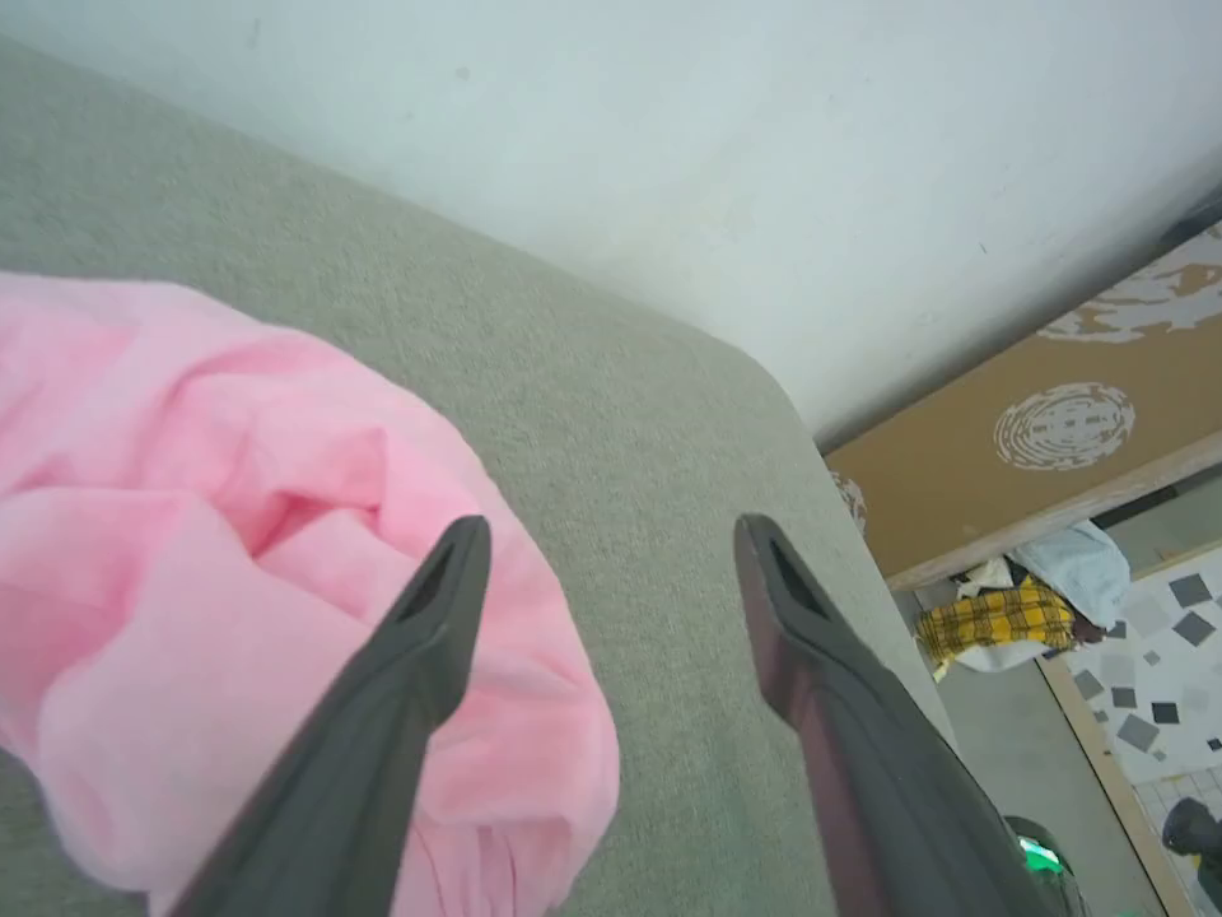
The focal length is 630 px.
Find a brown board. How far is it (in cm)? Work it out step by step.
Position in the image: (1161, 383)
Opposite edges: (1093, 297), (1198, 472)
Size in pixels = sqrt((1198 - 1093)**2 + (472 - 297)**2) = 204 px
Real size ~ 28.4 cm
Depth = focal length * real size / size in pixels = 630 * 28.4 / 204 = 87.7 cm
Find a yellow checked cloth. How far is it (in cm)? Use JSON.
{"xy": [996, 617], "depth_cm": 124.1}
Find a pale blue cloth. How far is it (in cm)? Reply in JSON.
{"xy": [1078, 567], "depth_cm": 121.8}
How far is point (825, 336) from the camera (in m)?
0.895
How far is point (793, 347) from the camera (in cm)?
89.4
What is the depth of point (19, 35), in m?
0.349
